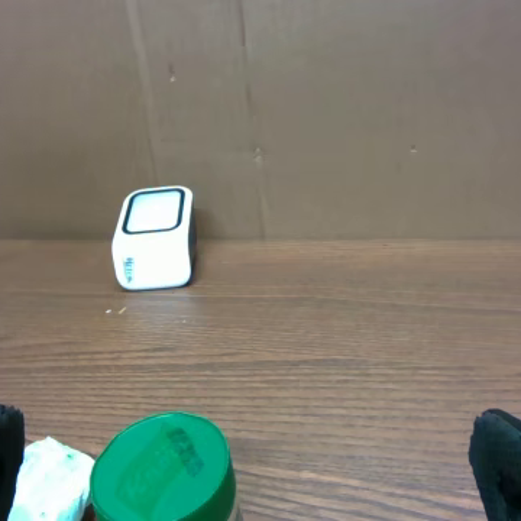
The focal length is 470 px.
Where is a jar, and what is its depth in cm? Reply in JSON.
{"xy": [161, 479], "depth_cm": 21.1}
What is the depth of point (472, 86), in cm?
51.2
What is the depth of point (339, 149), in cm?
58.1
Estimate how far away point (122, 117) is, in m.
0.64
